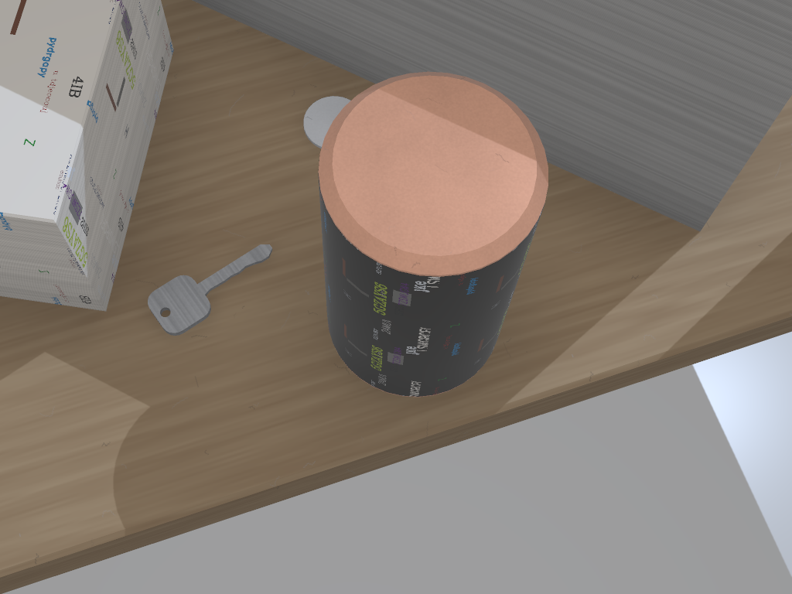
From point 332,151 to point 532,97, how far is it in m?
0.132

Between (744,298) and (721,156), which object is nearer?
(721,156)

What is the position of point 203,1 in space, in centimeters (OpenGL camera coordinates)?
(-8.2, 12.7, -47.3)

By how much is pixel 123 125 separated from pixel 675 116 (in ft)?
0.657

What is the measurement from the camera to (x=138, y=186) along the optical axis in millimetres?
440

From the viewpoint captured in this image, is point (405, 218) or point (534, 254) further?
point (534, 254)

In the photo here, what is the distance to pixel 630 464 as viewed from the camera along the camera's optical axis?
1.130 meters

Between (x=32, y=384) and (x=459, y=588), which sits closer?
(x=32, y=384)

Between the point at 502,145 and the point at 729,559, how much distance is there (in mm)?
892

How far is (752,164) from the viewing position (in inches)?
17.93

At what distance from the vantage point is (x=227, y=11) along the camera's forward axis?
47.1cm

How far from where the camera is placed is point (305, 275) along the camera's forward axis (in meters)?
0.429

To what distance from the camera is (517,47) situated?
396 millimetres

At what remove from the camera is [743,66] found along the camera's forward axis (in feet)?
1.146

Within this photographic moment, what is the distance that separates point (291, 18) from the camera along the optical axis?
0.451 metres

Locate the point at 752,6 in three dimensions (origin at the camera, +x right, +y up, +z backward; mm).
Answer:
(106, 86, -326)

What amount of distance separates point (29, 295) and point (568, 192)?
215 mm
